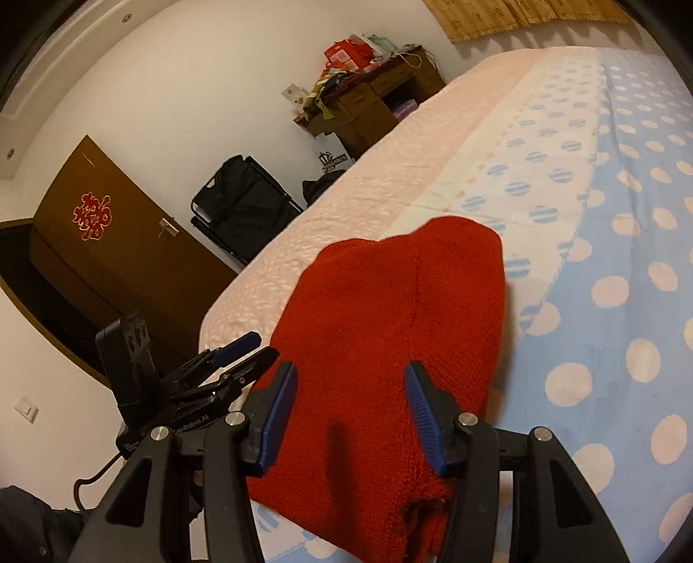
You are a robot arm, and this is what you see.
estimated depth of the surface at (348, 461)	12 centimetres
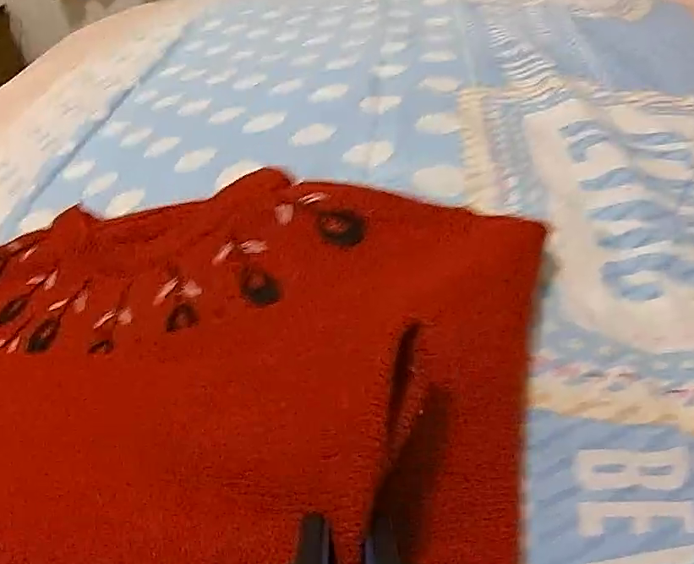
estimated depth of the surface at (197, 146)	39 centimetres
